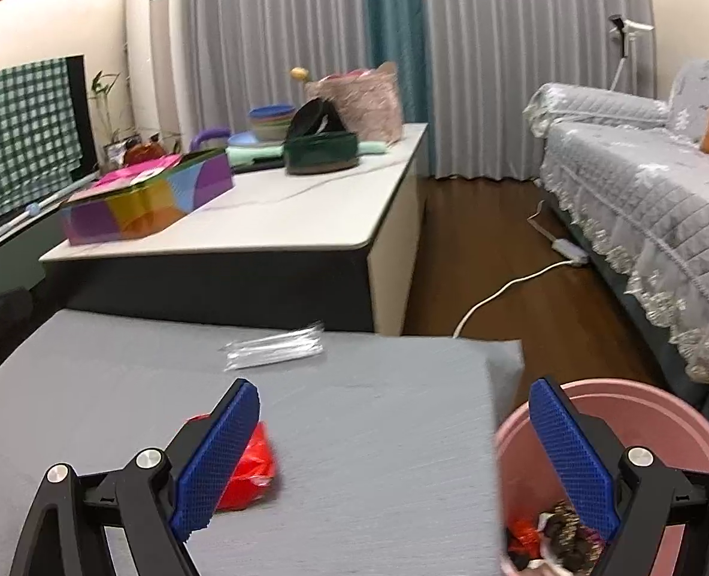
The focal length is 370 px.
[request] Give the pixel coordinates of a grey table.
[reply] (380, 468)
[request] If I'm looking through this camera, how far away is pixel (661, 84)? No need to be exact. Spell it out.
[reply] one hundred thirty-one centimetres
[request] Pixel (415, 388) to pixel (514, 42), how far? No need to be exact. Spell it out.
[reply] two hundred ten centimetres
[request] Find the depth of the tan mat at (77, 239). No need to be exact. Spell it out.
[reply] tan mat not visible
